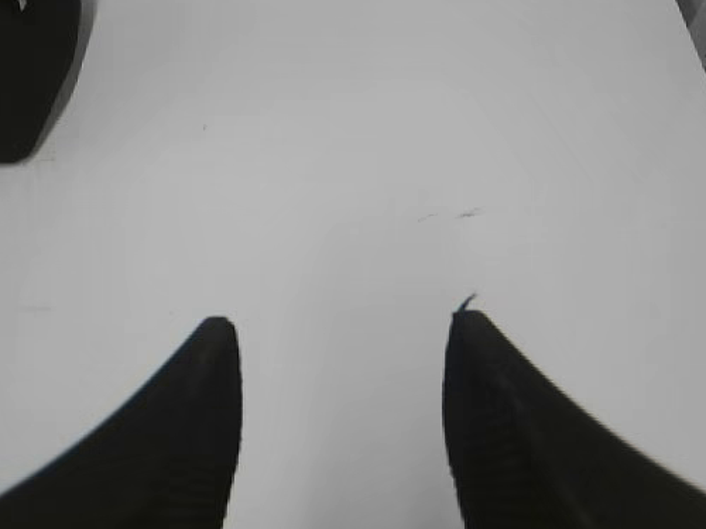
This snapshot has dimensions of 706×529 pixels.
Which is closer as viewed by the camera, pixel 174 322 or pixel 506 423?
pixel 506 423

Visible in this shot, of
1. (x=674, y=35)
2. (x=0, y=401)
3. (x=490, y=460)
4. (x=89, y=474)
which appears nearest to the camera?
(x=89, y=474)

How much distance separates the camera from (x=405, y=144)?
41.5 cm

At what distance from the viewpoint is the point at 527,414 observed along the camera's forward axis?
8.7 centimetres

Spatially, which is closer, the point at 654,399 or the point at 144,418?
the point at 144,418

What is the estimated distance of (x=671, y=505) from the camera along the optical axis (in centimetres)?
6.9

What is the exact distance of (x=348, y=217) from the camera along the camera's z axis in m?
0.39

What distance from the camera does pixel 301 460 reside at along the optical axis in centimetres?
31.6

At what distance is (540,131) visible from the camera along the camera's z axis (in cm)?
42.6

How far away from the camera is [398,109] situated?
1.412 feet

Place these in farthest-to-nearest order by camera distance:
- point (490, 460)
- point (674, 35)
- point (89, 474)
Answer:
1. point (674, 35)
2. point (490, 460)
3. point (89, 474)

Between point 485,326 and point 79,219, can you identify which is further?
point 79,219

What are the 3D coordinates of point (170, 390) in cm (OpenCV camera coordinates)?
(-2.4, 1.6, 9.2)

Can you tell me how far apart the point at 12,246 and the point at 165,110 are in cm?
11.9

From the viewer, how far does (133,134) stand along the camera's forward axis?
0.41 metres

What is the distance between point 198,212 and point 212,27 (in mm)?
152

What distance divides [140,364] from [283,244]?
3.74 inches

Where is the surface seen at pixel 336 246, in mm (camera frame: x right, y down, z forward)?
(-9, -10, 376)

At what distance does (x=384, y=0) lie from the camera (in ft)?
1.59

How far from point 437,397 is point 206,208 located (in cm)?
16.2

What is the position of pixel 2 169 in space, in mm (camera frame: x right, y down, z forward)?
(-198, -54, 393)

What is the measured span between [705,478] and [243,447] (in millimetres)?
208

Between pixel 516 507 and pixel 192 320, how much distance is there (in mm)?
282
